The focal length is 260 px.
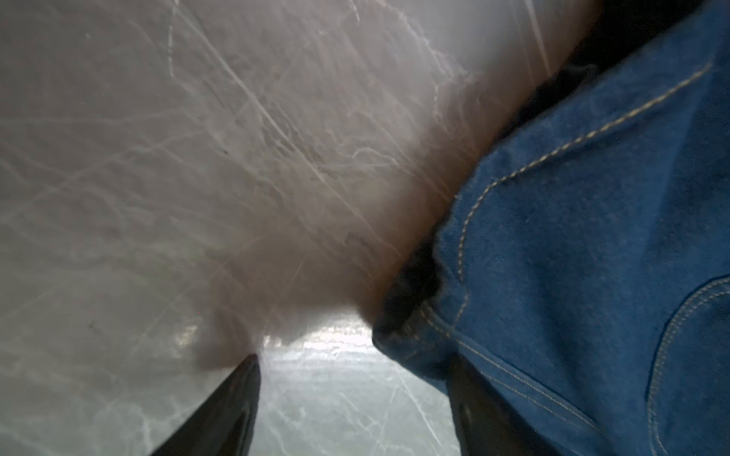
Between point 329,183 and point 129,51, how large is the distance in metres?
0.070

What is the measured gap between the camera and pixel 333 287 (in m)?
0.107

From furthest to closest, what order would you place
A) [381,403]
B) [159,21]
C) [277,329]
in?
[381,403], [277,329], [159,21]

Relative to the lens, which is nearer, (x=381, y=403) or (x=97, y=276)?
(x=97, y=276)

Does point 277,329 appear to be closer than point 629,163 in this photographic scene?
No

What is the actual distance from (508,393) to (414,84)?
0.127m

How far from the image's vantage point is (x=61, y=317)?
0.270 feet

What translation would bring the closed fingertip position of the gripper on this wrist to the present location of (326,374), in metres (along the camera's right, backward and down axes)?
(-0.012, -0.019, 0.011)

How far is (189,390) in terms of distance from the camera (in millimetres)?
98

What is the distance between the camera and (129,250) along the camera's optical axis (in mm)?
84

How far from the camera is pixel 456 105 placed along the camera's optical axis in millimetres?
107

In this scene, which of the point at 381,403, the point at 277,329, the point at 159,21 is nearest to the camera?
the point at 159,21

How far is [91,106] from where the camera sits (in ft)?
0.247

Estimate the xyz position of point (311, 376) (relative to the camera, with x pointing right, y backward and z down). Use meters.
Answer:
(-0.019, -0.111, 0.062)

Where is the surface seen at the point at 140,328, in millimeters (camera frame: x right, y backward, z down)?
(-75, -89, 34)

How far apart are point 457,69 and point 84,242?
145mm

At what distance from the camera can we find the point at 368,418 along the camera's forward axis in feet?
0.405

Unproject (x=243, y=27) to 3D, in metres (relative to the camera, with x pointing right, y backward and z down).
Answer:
(-0.036, -0.082, -0.059)

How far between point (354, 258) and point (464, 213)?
0.047 m

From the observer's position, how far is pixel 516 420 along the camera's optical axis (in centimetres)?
6.4

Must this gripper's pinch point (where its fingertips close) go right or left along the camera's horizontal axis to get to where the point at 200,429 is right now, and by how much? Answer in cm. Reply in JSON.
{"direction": "left", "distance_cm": 3.7}

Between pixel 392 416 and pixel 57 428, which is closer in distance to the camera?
pixel 57 428

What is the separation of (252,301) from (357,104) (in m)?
0.081

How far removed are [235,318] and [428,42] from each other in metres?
0.125

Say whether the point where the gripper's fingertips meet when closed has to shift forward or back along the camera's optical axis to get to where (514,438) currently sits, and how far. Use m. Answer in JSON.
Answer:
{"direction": "back", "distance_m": 0.034}

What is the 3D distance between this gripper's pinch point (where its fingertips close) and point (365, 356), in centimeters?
2.4

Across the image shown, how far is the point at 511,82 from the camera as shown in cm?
11.3
